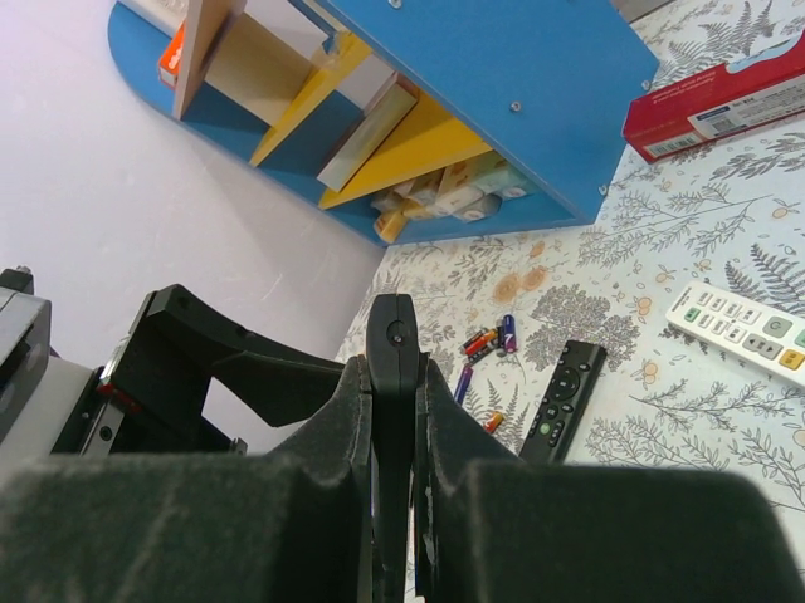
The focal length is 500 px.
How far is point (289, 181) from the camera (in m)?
0.836
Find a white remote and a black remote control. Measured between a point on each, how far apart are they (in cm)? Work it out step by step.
White remote: pixel (764, 336), depth ≈ 29.3 cm
Black remote control: pixel (562, 405), depth ≈ 39.8 cm
Difference in the image plane ≈ 10.7 cm
Depth difference = 39.8 − 29.3 = 10.5 cm
Straight-line distance = √(difference in the image plane² + depth difference²) = √(10.7² + 10.5²) = 15.0 cm
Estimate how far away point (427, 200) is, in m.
0.709
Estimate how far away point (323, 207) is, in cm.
84.8
